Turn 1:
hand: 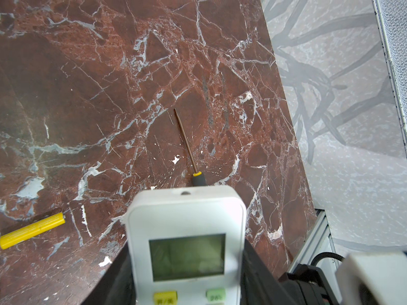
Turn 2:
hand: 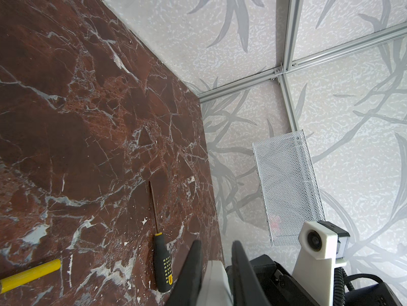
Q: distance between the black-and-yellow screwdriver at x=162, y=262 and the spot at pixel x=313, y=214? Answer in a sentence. A string stretched from the black-and-yellow screwdriver at x=162, y=262 to the spot at pixel x=313, y=214 would measure 527 millimetres.
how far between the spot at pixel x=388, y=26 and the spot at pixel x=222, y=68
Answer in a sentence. The actual distance between the spot at pixel x=388, y=26 and the spot at pixel x=222, y=68 is close to 595 millimetres.
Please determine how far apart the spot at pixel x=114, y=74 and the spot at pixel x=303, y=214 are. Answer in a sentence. The real-world distance between the spot at pixel x=114, y=74 and the spot at pixel x=303, y=214 is approximately 676 millimetres.
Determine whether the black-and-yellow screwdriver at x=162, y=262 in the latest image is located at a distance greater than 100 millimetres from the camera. Yep
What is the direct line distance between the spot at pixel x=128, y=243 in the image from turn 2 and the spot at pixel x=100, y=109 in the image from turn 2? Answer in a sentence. The direct distance between the spot at pixel x=128, y=243 in the image from turn 2 and the spot at pixel x=100, y=109 in the image from turn 2 works out to 209 millimetres.
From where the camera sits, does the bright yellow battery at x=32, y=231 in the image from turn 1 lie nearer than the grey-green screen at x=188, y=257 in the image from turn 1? Nope
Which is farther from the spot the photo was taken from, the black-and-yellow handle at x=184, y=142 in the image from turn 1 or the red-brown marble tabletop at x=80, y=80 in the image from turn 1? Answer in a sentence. Depth comparison of the black-and-yellow handle at x=184, y=142 in the image from turn 1 and the red-brown marble tabletop at x=80, y=80 in the image from turn 1: the farther is the black-and-yellow handle.
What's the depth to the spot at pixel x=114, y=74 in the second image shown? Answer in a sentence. From where the picture was taken, the spot at pixel x=114, y=74 in the second image shown is about 339 millimetres away.
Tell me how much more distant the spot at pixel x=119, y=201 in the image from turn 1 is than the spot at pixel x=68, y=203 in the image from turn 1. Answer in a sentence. The spot at pixel x=119, y=201 in the image from turn 1 is farther from the camera than the spot at pixel x=68, y=203 in the image from turn 1 by 30 millimetres.
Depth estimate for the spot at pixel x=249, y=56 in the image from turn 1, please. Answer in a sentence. The z-distance from the camera to the spot at pixel x=249, y=56 in the image from turn 1 is 411 millimetres.
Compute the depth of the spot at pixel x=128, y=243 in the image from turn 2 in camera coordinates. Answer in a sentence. The photo places the spot at pixel x=128, y=243 in the image from turn 2 at a depth of 292 millimetres.
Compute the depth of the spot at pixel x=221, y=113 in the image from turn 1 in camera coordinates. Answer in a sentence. In camera coordinates, the spot at pixel x=221, y=113 in the image from turn 1 has a depth of 325 millimetres.
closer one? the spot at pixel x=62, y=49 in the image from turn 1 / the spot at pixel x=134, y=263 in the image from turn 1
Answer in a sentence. Weighing the spot at pixel x=62, y=49 in the image from turn 1 against the spot at pixel x=134, y=263 in the image from turn 1 for camera distance, the nearer is the spot at pixel x=134, y=263 in the image from turn 1.
